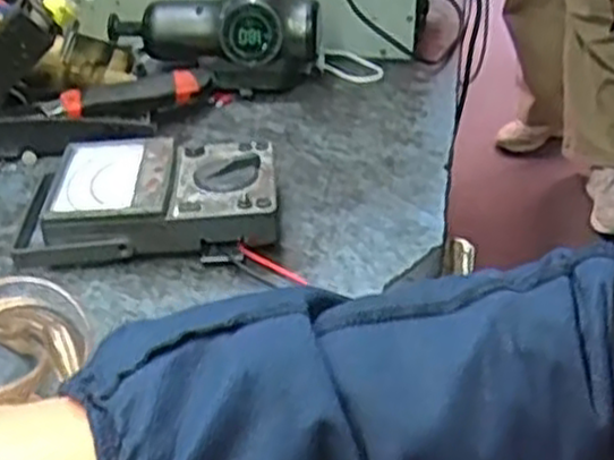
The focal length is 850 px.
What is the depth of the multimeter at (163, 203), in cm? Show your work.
Edge pixels: (20, 226), (280, 203)
Physical size: about 19.6 cm
Size in pixels = sqrt((280 - 20)^2 + (226 - 203)^2) = 261 px
Depth = focal length * physical size / size in pixels = 850 * 19.6 / 261 = 63.8 cm
